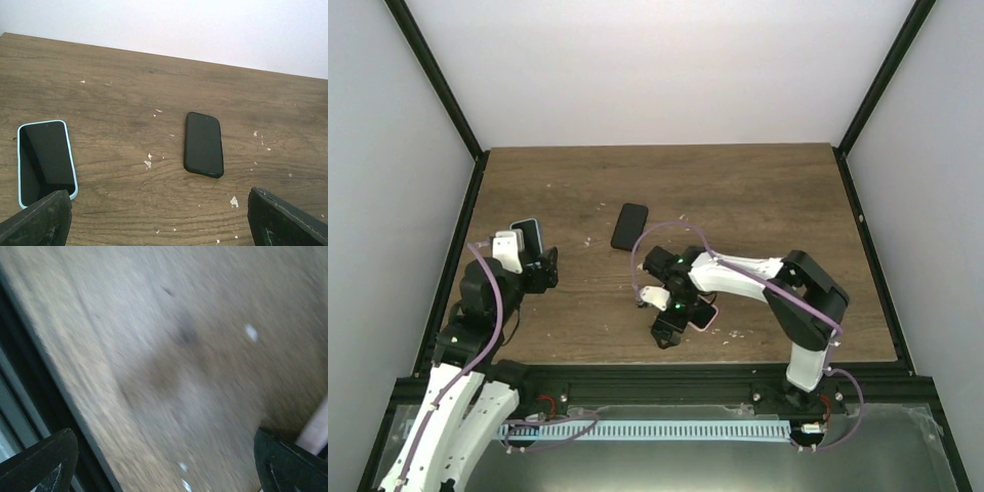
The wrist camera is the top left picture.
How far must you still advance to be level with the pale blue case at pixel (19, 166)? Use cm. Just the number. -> 18.7
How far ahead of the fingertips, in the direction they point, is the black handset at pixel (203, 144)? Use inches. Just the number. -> 11.7
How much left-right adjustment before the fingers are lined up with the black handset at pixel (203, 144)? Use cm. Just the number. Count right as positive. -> 9.1
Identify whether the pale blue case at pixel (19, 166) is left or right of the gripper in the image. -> left
